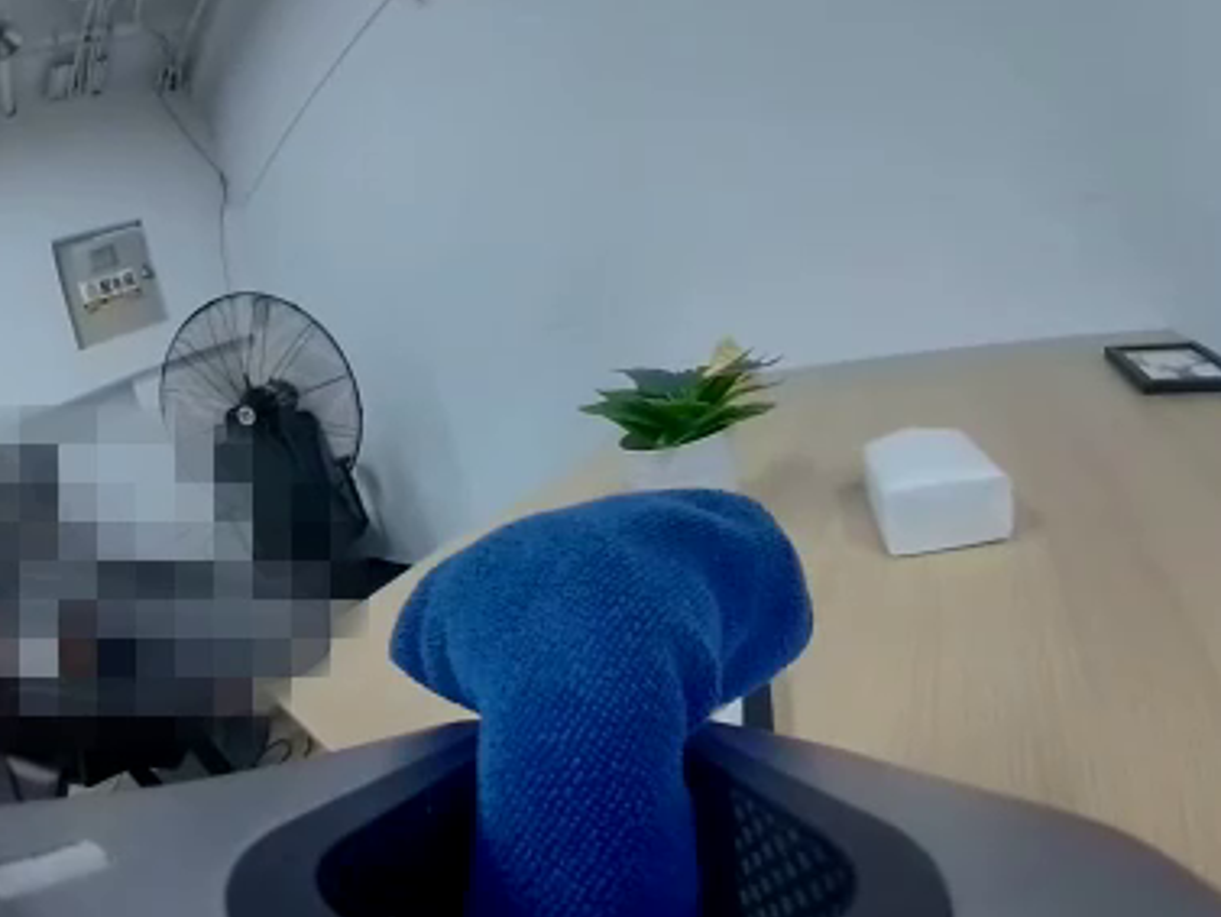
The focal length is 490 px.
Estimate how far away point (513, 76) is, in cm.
101.4
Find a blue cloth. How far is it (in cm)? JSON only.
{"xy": [597, 633], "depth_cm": 7.8}
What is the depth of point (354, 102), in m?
1.330
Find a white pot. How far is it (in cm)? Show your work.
Position in the image: (704, 464)
Opposite edges: (626, 463), (733, 459)
Size in the image = sqrt((733 - 626)**2 + (463 - 459)**2) = 107 px
Real size ~ 9.0 cm
Distance = focal length * real size / size in the image = 490 * 9.0 / 107 = 41.2 cm
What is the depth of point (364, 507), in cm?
239.4
